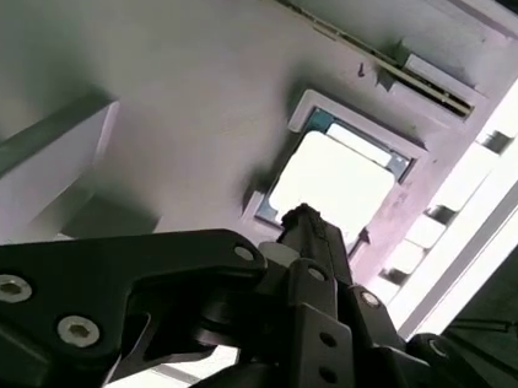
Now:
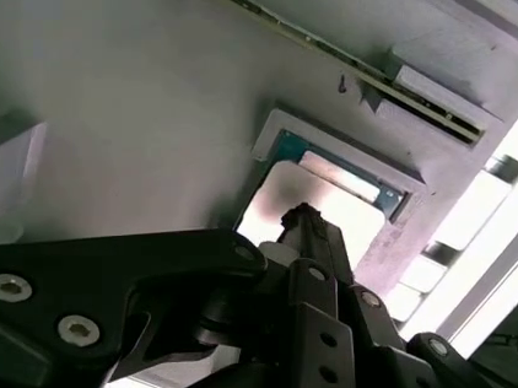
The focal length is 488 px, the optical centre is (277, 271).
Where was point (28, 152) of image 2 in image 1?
[103, 126]
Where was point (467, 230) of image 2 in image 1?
[462, 194]
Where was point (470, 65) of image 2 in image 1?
[464, 55]
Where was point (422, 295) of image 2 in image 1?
[425, 250]
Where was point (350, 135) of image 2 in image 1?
[367, 112]
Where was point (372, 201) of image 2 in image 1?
[384, 166]
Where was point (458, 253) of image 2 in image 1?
[455, 214]
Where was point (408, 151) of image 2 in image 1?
[414, 125]
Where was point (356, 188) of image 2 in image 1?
[372, 154]
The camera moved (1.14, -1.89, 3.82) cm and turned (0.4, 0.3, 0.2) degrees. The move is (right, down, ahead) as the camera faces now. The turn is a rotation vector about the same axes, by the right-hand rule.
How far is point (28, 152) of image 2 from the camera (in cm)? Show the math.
Match in image 1: (103, 126)
Lens distortion: small
With the camera's turn undone = (103, 126) rotated by (-0.4, -0.3, -0.2) degrees = (100, 130)
Shift in x = 100 - 28 = 72 px
Pixels from centre = 100 - 277 = -177 px
Depth = (focal length * move right - pixels from centre * move ahead) / shift = (488 * 1.14 - (-177) * 3.82) / 72 = (556.32 - (-676.14)) / 72 = 1232.46 / 72 = 17.1 cm
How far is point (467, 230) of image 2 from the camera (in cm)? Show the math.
Match in image 1: (462, 194)
Lens distortion: small
With the camera's turn undone = (462, 194) rotated by (-0.4, -0.3, -0.2) degrees = (459, 197)
Shift in y = 197 - 230 = -33 px
Pixels from centre = 197 - 271 = -74 px
Depth = (focal length * move down - pixels from centre * move ahead) / shift = (488 * (-1.89) - (-74) * 3.82) / (-33) = (-922.32 - (-282.68)) / (-33) = -639.64 / (-33) = 19.4 cm
